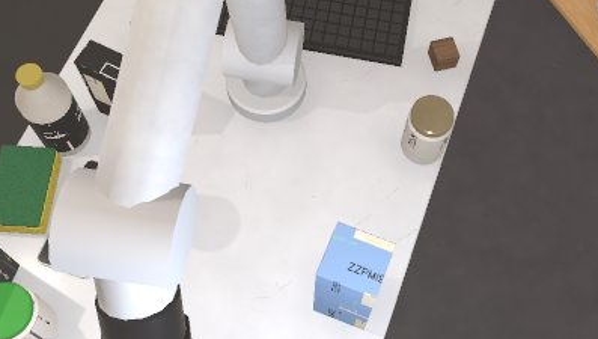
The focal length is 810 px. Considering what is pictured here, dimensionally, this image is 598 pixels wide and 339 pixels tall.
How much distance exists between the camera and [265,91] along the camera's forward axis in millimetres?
1127

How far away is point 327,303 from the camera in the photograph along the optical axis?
3.296 feet

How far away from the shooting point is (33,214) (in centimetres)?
108.3

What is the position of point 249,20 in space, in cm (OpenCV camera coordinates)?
(-5.6, -16.9, 91.6)

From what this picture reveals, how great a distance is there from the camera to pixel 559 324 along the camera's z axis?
5.530 ft

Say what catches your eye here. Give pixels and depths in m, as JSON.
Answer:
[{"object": "bottle", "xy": [51, 110], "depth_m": 1.035}, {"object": "box", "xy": [351, 274], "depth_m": 0.899}, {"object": "jar", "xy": [427, 130], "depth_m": 1.047}]

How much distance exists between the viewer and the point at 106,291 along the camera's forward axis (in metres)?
0.693

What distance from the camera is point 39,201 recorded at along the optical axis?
3.575 ft

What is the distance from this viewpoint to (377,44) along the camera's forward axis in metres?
1.198

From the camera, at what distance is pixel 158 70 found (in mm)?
630
